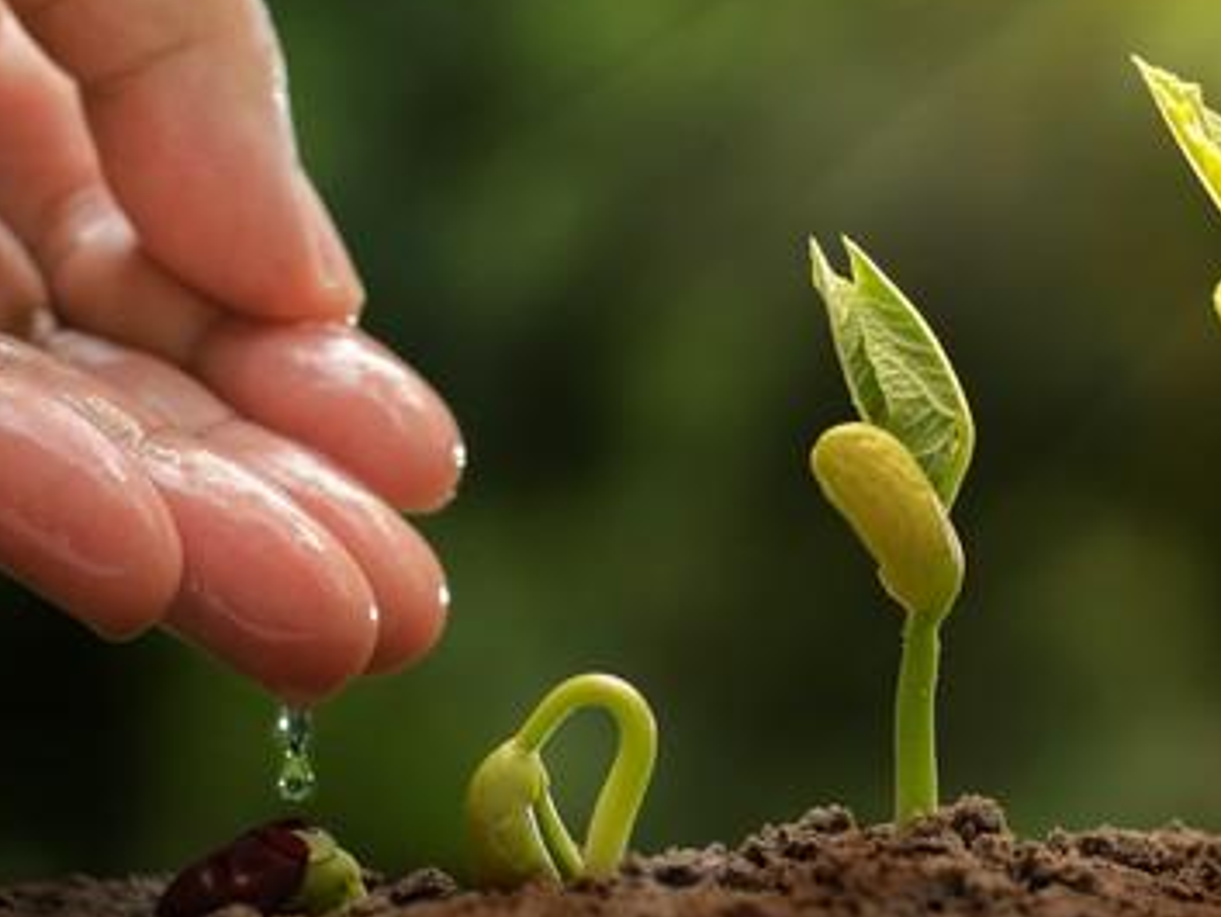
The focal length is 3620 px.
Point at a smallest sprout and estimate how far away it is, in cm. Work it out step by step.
Pixel: (530, 804)
Endpoints: (485, 887), (638, 690)
Size in the image = sqrt((638 - 485)^2 + (887 - 690)^2) = 249 px
Real size ≈ 2.3 cm
Distance from the camera = focal length * real size / size in the image = 3620 * 2.3 / 249 = 33.4 cm
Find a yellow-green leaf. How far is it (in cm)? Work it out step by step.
Pixel: (897, 368)
Endpoints: (814, 243), (959, 489)
Size in the image = sqrt((959 - 814)^2 + (489 - 243)^2) = 286 px
Real size ≈ 2.7 cm
Distance from the camera = focal length * real size / size in the image = 3620 * 2.7 / 286 = 34.2 cm
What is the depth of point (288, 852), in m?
0.335
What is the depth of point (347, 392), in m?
0.409
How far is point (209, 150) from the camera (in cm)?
42.6
